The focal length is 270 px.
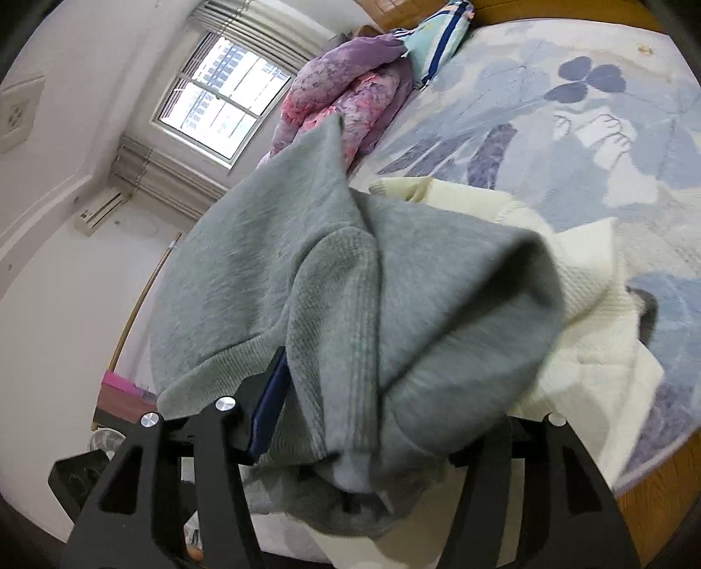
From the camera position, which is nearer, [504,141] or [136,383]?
[504,141]

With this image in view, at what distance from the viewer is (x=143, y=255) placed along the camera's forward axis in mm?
2551

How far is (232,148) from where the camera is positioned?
2.977 meters

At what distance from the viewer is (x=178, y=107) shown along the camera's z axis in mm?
2444

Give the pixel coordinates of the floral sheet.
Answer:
[591, 114]

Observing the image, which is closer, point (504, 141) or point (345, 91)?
point (504, 141)

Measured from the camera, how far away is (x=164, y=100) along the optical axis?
227.4 cm

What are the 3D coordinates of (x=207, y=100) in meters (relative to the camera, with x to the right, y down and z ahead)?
(-1.785, -2.338, 2.494)

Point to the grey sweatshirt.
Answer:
(350, 306)

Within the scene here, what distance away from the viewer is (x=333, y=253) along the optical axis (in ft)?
0.308

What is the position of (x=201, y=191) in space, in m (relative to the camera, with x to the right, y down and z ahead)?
(-1.897, -1.200, 2.996)

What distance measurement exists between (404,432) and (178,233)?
3981 mm

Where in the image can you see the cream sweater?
(591, 315)

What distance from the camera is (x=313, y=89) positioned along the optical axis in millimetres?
638

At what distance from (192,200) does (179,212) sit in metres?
0.285

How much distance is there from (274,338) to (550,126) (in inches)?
16.79

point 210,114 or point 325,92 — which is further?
point 210,114

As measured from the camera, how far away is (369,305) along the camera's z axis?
3.30 inches

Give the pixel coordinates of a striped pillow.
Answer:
[438,39]

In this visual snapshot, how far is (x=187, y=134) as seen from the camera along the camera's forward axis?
8.885ft

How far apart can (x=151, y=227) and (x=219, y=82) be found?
2093 mm
